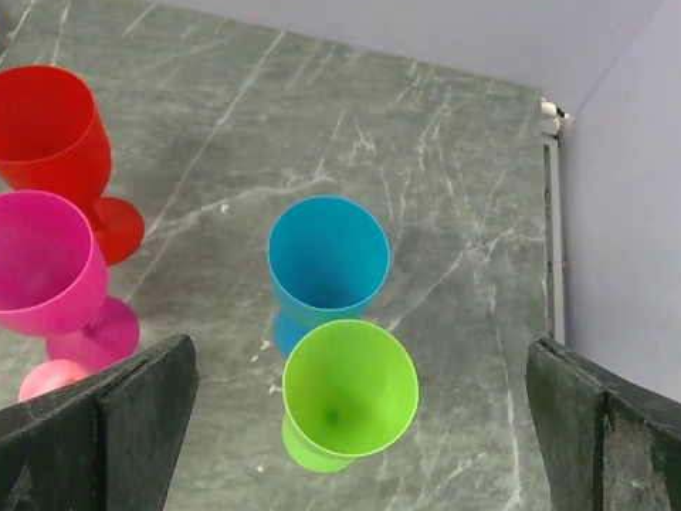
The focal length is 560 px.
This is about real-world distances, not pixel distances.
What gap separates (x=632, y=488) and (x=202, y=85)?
620 millimetres

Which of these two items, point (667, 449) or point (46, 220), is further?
point (46, 220)

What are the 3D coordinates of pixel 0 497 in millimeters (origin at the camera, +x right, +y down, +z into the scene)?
(-43, 31, 73)

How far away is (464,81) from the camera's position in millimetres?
683

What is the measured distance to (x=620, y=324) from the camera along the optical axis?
0.501m

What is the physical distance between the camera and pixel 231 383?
1.607 ft

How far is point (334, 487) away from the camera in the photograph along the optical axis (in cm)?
46.1

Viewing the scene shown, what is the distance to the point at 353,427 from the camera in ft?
1.366

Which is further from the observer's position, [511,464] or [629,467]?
[511,464]

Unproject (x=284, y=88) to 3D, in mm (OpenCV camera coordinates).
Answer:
(-62, -187, 642)

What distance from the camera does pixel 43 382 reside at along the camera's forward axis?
349 mm

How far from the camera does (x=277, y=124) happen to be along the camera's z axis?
61.9 centimetres

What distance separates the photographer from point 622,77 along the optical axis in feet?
1.945

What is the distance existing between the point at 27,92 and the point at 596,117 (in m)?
0.565

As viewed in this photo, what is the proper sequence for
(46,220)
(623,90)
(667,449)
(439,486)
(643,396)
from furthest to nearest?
(623,90) → (439,486) → (46,220) → (643,396) → (667,449)

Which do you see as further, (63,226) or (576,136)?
(576,136)

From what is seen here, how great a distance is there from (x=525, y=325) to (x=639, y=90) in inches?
10.46

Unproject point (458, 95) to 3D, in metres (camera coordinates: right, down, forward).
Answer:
(0.143, -0.192, 0.671)

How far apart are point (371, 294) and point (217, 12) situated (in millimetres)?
451

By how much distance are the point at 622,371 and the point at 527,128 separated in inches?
12.44

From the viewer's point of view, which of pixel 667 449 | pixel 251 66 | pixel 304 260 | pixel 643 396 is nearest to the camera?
pixel 667 449

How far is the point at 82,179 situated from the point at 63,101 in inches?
2.55

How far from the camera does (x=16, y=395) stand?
0.467 m
